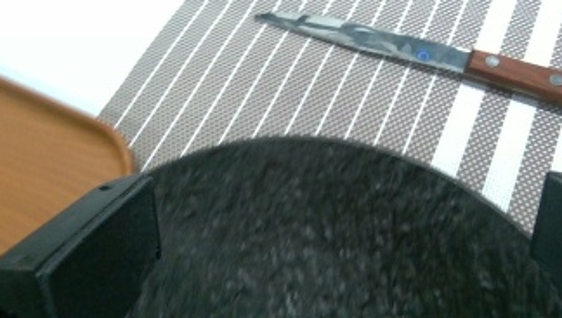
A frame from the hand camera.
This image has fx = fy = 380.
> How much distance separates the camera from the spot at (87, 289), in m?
0.065 m
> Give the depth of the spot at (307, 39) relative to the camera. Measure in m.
0.190 m
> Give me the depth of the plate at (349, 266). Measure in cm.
12.9 cm
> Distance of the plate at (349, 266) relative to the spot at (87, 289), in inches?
3.4 in
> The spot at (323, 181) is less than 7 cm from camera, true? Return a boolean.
false
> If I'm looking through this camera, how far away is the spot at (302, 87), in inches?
7.0 in
